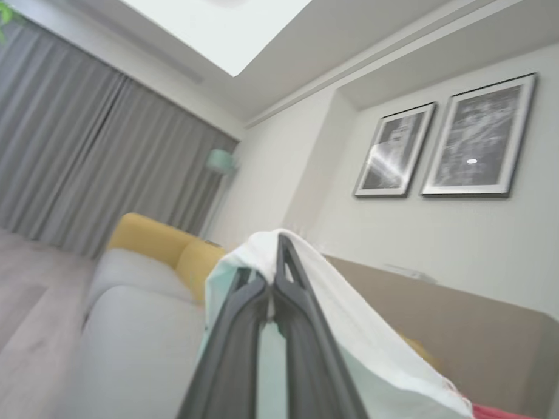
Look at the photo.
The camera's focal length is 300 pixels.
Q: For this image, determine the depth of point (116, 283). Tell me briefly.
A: The depth of point (116, 283) is 1505 millimeters.
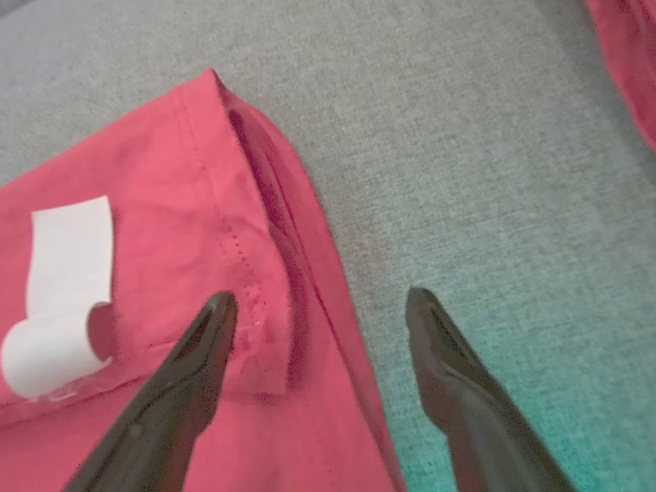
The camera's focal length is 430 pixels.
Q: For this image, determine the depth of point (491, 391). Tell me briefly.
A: The depth of point (491, 391) is 73 millimeters.
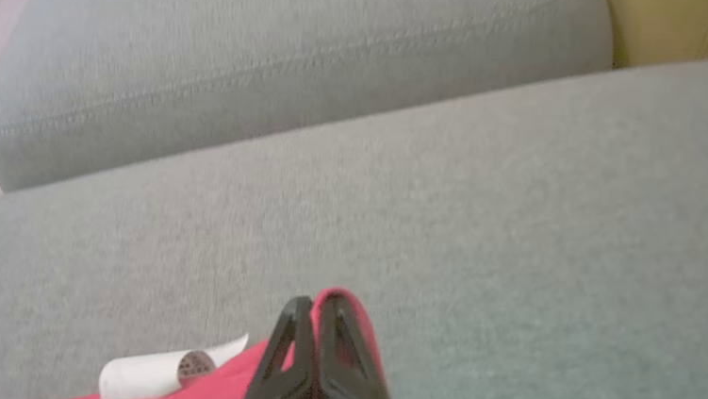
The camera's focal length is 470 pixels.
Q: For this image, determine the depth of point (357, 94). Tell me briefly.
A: The depth of point (357, 94) is 346 millimeters.
